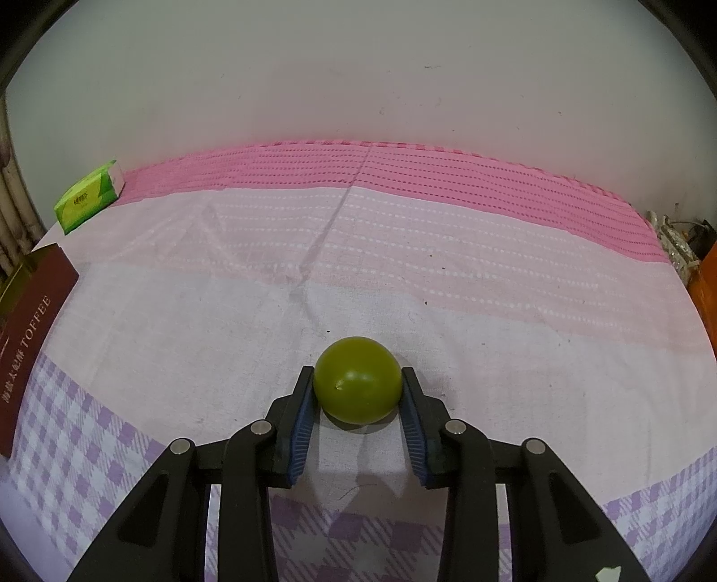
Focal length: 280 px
Operator: the depth at point <311, 447>?
Robot: 4.2 in
Operator: distance from point <546, 197> to point <362, 176>?
Robot: 8.7 in
Operator: Work out which of point <546, 197> and point <434, 261> is closer to the camera.
Robot: point <434, 261>
Operator: How far does the camera sit from point <286, 498>?
Robot: 3.6 in
Operator: Measure how much further back point <362, 176> is relative to point <284, 388>.
Robot: 5.4 in
Operator: I'm wondering how far point <311, 447> is from point <284, 388>.
Robot: 1.3 in
Operator: What is the depth value of point <344, 519>?
Robot: 3.4 in
